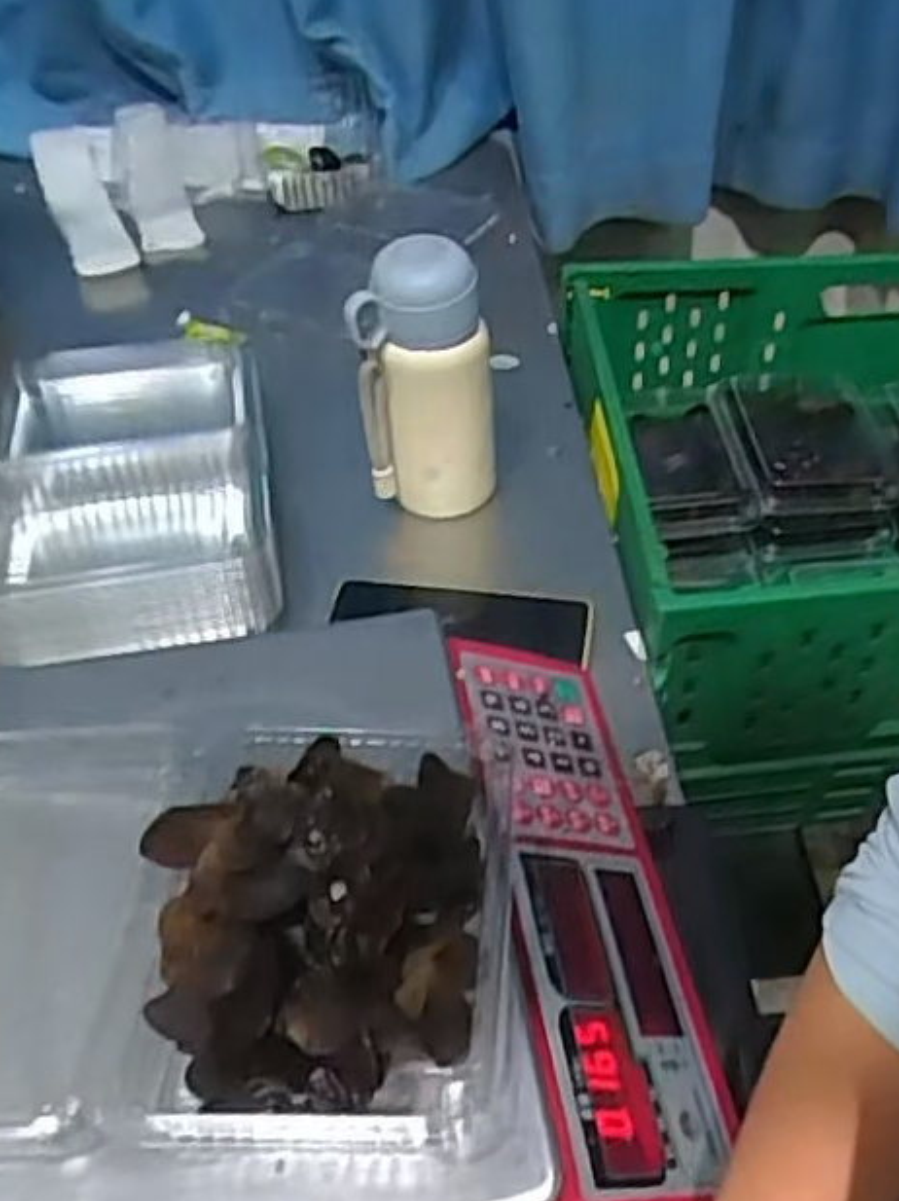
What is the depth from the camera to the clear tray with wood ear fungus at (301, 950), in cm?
43.5
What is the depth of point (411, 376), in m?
0.728
